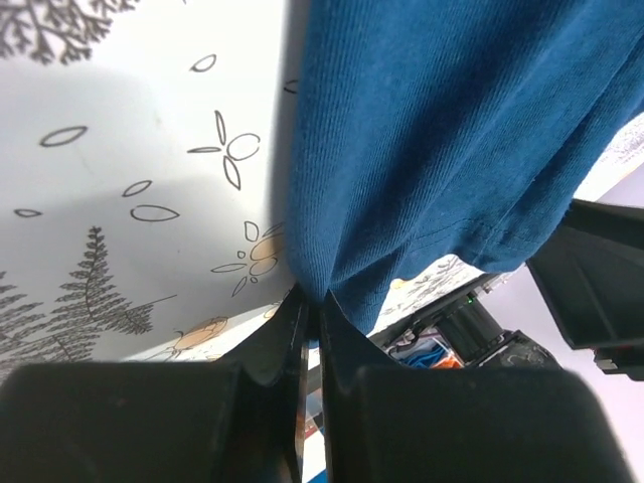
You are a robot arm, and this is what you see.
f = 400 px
* **greater camera distance (the spot at pixel (x=400, y=218), the spot at pixel (x=120, y=413)):** The spot at pixel (x=400, y=218).
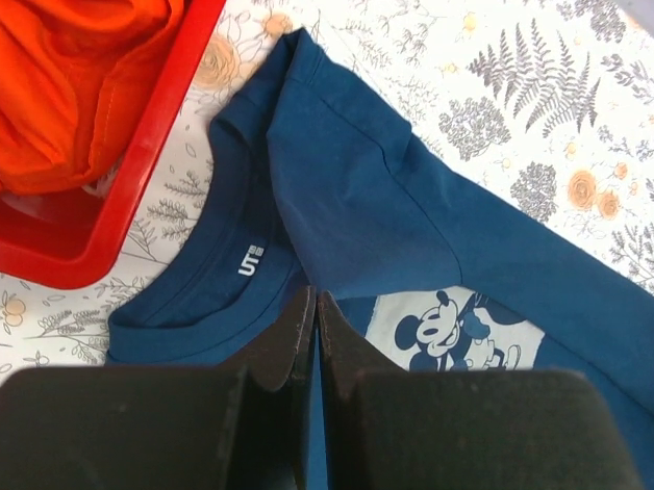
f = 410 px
* **greater camera distance (the spot at pixel (x=448, y=162), the spot at pixel (x=172, y=299)):** The spot at pixel (x=448, y=162).
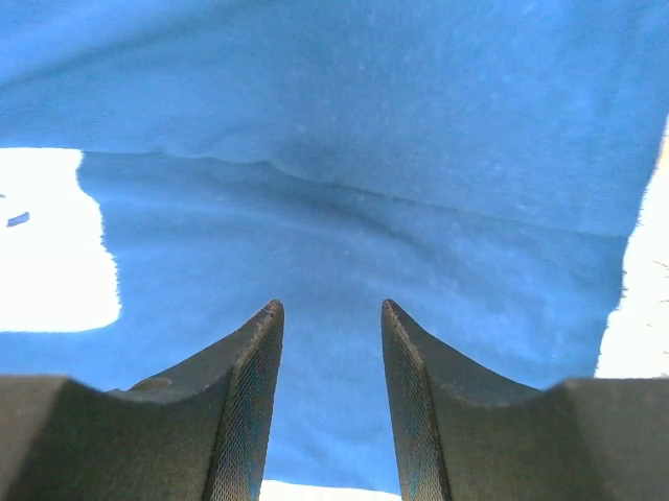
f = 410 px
* **greater camera distance (the spot at pixel (x=388, y=442), the spot at pixel (x=614, y=297)):** The spot at pixel (x=388, y=442).
